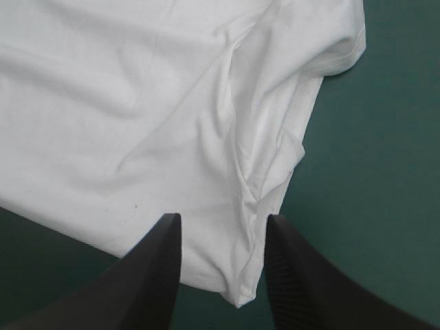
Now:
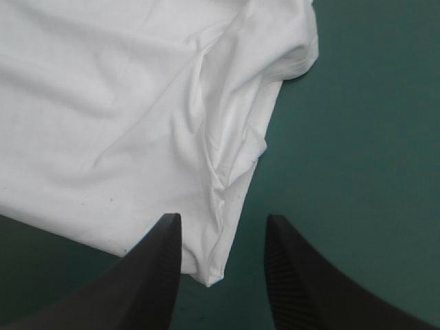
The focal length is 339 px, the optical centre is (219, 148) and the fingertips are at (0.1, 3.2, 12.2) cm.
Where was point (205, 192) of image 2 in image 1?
[234, 205]
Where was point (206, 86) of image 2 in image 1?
[236, 85]
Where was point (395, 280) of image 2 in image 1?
out of view
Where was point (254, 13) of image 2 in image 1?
[291, 1]
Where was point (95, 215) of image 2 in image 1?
[119, 223]
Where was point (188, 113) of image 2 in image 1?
[216, 115]
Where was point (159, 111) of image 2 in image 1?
[185, 111]
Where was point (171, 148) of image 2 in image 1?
[198, 154]
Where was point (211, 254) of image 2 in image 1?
[242, 273]
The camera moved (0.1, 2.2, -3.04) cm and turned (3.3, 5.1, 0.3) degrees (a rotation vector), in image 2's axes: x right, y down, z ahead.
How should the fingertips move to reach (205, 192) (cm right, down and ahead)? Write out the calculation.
In image 1: (234, 205)
Lens distortion: small
Corrected for the turn = (234, 205) rotated by (-3.3, -5.1, -0.3) degrees = (204, 225)
Shift in y = 225 - 192 = 33 px
Pixels from centre = 225 - 148 = 77 px
Depth = (focal length * move down - pixels from centre * move ahead) / shift = (339 * 2.2 - 77 * (-3.04)) / 33 = (745.8 - (-234.08)) / 33 = 979.88 / 33 = 29.7 cm
Right of the camera = (x - centre x) * depth / focal length = (205 - 219) * 29.7 / 339 = -1.2 cm
Down from the camera = (y - centre y) * depth / focal length = (192 - 148) * 29.7 / 339 = 3.9 cm
From the fingertips = (right, down, depth) - fingertips = (-1.2, 3.9, 29.7) - (0.1, 3.2, 12.2) = (-1.3, 0.7, 17.5) cm
If I closed now, would that point be between the fingertips? no
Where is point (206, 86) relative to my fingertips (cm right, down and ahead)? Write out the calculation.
In image 1: (236, 85)
Lens distortion: small
Corrected for the turn = (236, 85) rotated by (-3.3, -5.1, -0.3) degrees = (206, 105)
Shift in y = 105 - 86 = 19 px
Pixels from centre = 105 - 148 = -43 px
Depth = (focal length * move down - pixels from centre * move ahead) / shift = (339 * 2.2 - (-43) * (-3.04)) / 19 = (745.8 - 130.72) / 19 = 615.08 / 19 = 32.4 cm
Right of the camera = (x - centre x) * depth / focal length = (206 - 219) * 32.4 / 339 = -1.2 cm
Down from the camera = (y - centre y) * depth / focal length = (86 - 148) * 32.4 / 339 = -5.9 cm
From the fingertips = (right, down, depth) - fingertips = (-1.2, -5.9, 32.4) - (0.1, 3.2, 12.2) = (-1.3, -9.1, 20.2) cm
If I closed now, would that point be between the fingertips? no
